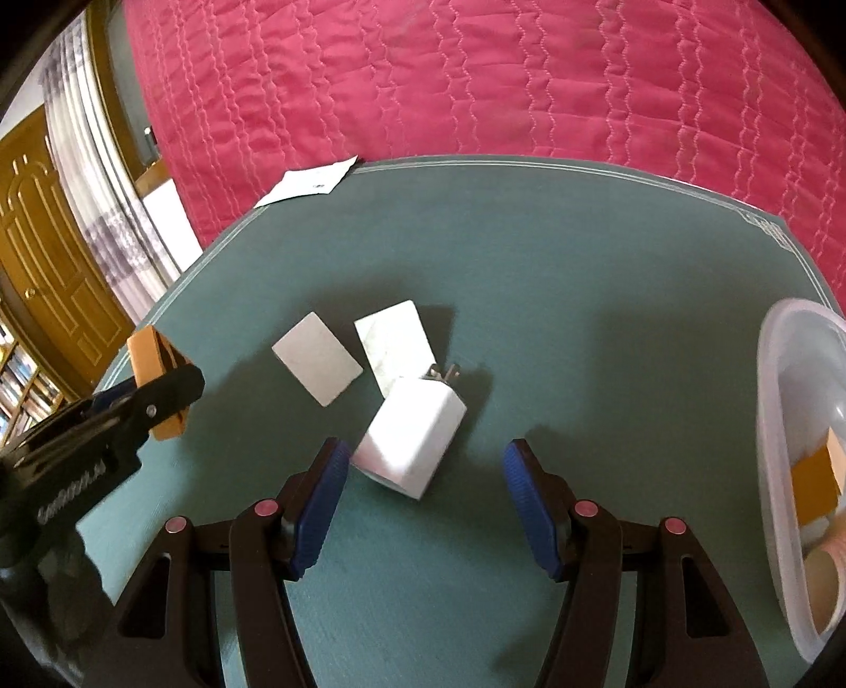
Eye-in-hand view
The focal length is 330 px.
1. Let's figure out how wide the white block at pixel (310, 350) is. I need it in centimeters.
2.8
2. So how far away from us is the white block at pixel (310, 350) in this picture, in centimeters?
15.9
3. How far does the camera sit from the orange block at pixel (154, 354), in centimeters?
11.7
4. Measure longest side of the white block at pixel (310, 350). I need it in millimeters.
41
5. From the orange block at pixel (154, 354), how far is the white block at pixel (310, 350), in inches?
3.3
